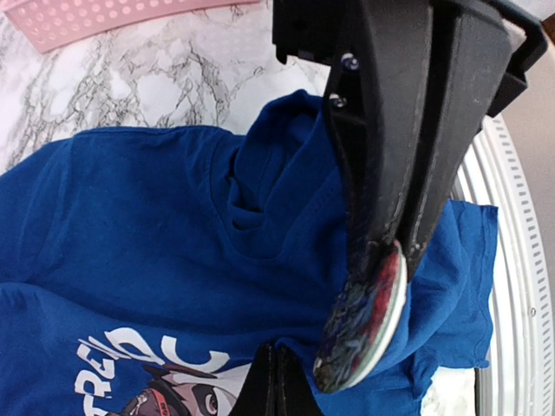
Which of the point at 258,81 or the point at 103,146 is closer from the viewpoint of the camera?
the point at 103,146

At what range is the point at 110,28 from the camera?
0.813 ft

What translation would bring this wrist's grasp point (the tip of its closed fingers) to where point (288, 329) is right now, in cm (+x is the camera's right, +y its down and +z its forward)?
(0.8, 3.0, 8.9)

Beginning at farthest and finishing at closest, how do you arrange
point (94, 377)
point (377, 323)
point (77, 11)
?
point (77, 11) > point (94, 377) > point (377, 323)

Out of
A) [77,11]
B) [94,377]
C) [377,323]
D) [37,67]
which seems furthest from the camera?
[37,67]

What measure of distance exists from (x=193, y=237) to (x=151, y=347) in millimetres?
83

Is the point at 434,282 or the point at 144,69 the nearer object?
the point at 434,282

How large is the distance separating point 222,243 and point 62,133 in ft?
0.59

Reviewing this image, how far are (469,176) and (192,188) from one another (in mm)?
276

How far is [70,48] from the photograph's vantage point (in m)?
0.24

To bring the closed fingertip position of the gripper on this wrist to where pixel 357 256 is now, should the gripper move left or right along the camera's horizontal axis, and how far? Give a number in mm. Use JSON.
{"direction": "right", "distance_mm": 20}

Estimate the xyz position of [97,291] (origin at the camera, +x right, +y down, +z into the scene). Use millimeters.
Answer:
(-127, 63, 180)

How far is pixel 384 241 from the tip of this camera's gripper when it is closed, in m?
0.06

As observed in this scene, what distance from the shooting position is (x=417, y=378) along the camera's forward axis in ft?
0.56

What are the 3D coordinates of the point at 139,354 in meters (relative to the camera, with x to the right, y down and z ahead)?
(-0.093, 0.103, 0.170)

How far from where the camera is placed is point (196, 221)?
0.20 m

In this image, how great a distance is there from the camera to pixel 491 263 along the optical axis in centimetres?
22.9

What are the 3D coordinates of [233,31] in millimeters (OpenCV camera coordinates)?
(-42, -175, 265)

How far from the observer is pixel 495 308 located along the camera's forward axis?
233mm

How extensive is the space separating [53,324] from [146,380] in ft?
0.28

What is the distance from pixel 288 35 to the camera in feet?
0.33

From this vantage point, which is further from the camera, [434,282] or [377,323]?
[434,282]

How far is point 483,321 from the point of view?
20.8 cm

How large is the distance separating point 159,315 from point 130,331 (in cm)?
2.5

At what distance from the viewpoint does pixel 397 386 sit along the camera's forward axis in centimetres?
17.2

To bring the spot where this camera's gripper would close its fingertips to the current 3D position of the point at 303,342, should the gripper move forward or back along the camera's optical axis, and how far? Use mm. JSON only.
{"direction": "forward", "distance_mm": 83}

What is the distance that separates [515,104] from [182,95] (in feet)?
1.47
